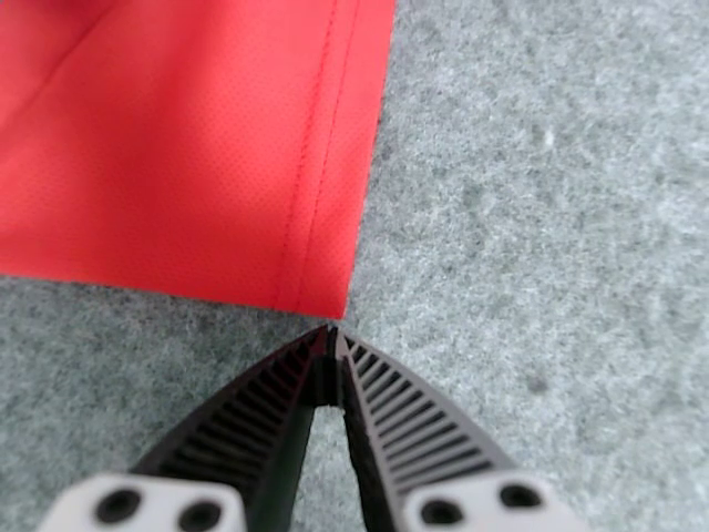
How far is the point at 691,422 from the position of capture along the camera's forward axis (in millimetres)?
134

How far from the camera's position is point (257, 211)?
4.54 inches

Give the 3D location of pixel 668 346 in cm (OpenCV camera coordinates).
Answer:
(8.6, 2.3, 13.4)

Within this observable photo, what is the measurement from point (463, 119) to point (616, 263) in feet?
0.183

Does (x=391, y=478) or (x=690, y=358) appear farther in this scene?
(x=690, y=358)

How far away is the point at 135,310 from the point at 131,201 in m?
0.029

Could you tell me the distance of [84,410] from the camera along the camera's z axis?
125 millimetres

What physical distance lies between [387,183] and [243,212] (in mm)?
39

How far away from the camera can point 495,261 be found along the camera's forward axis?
13.3 cm

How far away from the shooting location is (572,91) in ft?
0.449

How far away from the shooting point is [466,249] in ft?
0.434

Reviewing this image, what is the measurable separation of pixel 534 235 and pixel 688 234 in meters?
0.042

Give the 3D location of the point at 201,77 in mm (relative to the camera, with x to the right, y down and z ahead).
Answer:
(-33, -41, 113)

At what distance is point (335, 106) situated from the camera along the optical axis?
0.119m

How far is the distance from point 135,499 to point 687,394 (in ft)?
0.445

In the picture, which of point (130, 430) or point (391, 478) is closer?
point (391, 478)

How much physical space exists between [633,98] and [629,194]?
0.026m

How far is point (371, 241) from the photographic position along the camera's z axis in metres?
0.131

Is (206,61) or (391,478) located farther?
(206,61)

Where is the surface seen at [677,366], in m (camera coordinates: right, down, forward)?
(0.088, 0.028, 0.134)

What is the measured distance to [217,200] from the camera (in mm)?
117
